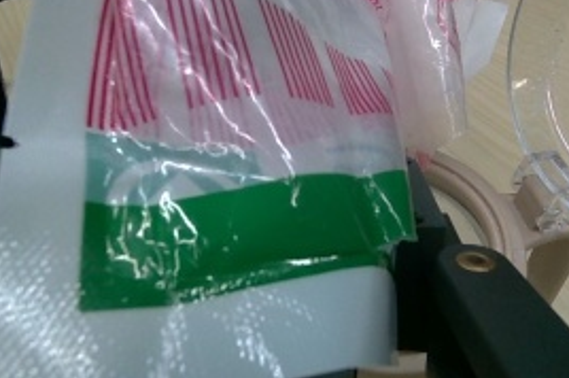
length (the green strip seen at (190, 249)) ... 5.2 centimeters.
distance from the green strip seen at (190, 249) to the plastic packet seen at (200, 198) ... 0.8 centimeters.
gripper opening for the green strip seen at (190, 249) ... 1.4 centimeters.
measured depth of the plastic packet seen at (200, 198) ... 6.9 centimeters.
